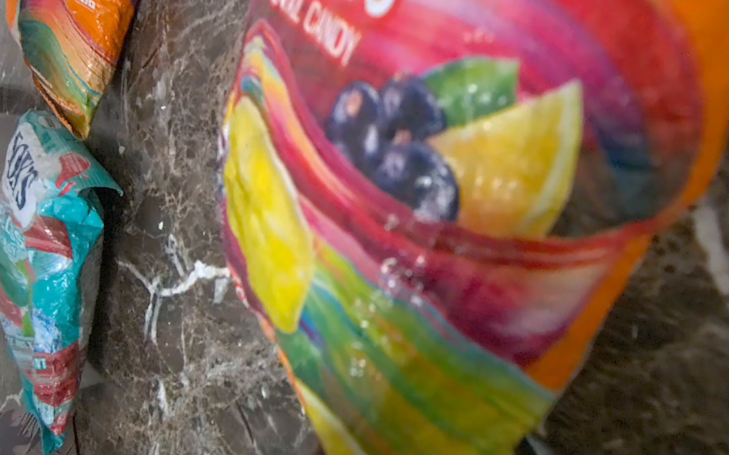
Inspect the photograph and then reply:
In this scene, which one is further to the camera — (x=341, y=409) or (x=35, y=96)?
(x=35, y=96)

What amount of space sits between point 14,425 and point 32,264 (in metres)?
0.117

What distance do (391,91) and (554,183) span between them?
24 mm

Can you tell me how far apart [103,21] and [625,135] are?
24.4 cm

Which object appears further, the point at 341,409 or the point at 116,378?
the point at 116,378

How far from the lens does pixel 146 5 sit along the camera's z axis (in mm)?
222

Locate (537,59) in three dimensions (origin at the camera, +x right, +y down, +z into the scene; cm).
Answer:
(2.0, -1.8, 4.7)

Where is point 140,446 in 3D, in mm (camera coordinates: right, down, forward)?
(-113, 105, 246)

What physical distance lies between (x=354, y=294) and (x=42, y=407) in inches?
10.41

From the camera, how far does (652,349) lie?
81mm

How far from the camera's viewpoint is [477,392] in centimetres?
6.0

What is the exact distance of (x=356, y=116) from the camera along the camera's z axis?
6.1 cm

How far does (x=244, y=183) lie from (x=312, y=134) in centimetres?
2.5

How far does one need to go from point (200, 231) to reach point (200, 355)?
50mm

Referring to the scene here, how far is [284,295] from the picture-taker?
0.078 metres

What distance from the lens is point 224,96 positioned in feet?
0.586

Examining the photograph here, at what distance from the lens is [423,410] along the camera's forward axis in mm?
63

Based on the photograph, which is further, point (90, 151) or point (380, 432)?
point (90, 151)

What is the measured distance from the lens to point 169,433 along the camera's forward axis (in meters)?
0.223

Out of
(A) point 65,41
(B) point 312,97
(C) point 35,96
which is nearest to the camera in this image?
(B) point 312,97

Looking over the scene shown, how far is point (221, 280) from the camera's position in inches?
7.35

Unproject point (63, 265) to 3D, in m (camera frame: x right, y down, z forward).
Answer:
(-0.143, 0.016, 0.230)

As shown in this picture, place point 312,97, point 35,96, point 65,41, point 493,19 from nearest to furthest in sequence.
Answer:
point 493,19, point 312,97, point 65,41, point 35,96
